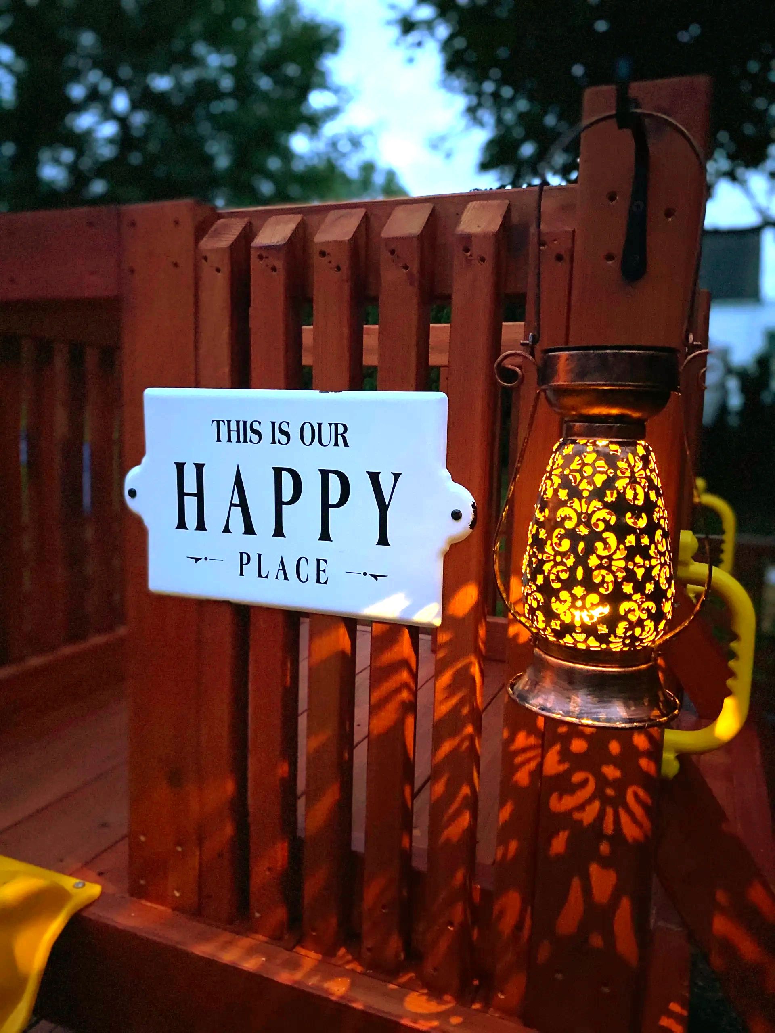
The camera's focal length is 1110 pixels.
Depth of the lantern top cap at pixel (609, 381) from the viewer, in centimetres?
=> 70.4
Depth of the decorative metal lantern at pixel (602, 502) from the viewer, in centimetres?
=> 69.9
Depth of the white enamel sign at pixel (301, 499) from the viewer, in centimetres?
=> 91.5
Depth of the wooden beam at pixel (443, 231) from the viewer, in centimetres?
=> 86.9
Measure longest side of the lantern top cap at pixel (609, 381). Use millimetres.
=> 90
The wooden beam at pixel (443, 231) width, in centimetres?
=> 8.0
